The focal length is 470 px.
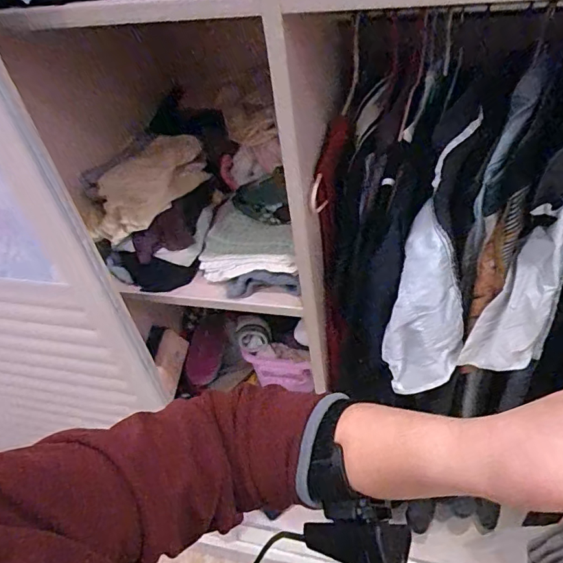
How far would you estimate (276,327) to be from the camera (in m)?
0.98

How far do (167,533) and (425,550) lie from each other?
1121 millimetres

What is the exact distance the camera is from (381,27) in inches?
26.19

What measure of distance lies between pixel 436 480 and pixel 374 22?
0.62 metres

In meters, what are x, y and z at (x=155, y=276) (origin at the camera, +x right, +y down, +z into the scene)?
(-0.215, -0.007, 0.819)

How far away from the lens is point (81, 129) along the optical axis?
2.435 feet

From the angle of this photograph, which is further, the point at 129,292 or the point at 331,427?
the point at 129,292

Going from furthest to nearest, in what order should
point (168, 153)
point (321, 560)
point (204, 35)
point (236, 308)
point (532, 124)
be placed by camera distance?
point (321, 560)
point (168, 153)
point (236, 308)
point (532, 124)
point (204, 35)

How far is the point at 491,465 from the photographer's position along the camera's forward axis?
0.22 meters

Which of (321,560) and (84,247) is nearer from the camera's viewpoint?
(84,247)

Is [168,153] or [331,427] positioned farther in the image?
[168,153]

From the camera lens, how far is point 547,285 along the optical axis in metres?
0.57

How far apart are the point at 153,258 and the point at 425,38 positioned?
1.710 ft

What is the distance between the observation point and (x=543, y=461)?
208 millimetres

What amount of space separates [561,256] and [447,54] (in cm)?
31.9

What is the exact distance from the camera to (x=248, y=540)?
1.27 meters

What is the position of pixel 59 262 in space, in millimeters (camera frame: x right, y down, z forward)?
(-297, -24, 652)

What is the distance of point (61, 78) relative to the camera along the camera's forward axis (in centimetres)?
65.0

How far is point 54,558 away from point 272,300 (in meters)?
0.54

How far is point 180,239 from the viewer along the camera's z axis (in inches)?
30.20

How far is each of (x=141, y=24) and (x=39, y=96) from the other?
10.02 inches

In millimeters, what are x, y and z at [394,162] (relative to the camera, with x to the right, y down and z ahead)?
(150, -157, 625)

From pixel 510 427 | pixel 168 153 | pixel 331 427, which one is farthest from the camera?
pixel 168 153
